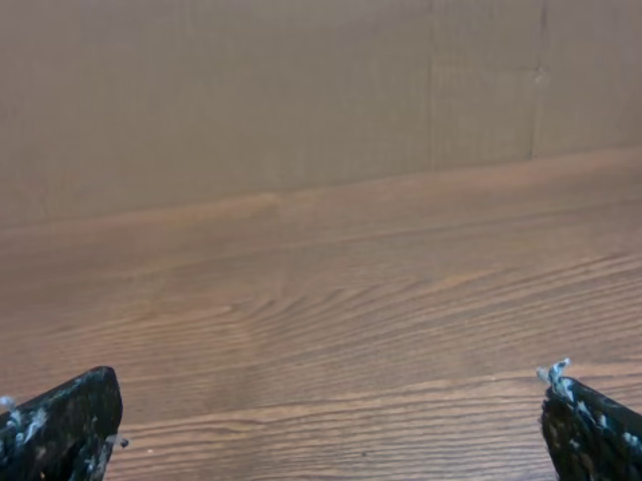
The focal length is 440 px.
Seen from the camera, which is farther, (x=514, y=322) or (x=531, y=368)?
(x=514, y=322)

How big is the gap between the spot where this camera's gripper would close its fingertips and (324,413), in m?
0.21

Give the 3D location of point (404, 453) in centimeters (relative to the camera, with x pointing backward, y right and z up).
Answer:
(-25.5, 5.0, -12.7)

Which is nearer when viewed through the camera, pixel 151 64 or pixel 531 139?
pixel 151 64

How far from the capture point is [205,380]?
0.33m

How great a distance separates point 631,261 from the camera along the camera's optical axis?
377 millimetres

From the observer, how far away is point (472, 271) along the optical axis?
15.63 inches

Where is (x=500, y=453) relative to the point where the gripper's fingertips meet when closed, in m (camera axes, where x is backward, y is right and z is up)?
(-0.150, 0.101, -0.090)

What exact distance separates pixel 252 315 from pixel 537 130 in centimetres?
47.5

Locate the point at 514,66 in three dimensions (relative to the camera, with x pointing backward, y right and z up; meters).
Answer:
(-0.554, 0.252, 0.228)

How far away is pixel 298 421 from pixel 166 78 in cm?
45.6

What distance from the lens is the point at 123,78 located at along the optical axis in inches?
21.69

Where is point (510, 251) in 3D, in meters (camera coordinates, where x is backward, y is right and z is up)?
(-0.416, 0.185, -0.011)

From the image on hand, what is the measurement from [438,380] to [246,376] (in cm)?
14.0

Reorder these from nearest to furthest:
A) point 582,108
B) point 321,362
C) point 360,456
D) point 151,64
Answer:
point 360,456
point 321,362
point 151,64
point 582,108

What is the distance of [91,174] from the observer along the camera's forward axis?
2.008 feet

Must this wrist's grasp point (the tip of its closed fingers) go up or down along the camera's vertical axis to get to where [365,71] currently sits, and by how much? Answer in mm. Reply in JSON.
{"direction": "up", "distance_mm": 250}

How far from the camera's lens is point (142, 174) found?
0.61m

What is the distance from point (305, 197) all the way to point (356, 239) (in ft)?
0.46

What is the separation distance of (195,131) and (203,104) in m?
0.04

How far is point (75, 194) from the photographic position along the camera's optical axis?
62.6cm

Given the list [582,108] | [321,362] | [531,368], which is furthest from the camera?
[582,108]

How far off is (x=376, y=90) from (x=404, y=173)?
4.86 inches

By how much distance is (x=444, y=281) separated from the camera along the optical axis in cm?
39.1

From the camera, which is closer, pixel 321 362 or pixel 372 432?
pixel 372 432

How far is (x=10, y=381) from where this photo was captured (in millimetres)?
359

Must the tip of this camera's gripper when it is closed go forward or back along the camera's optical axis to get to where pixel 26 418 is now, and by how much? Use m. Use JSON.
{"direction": "back", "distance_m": 0.025}
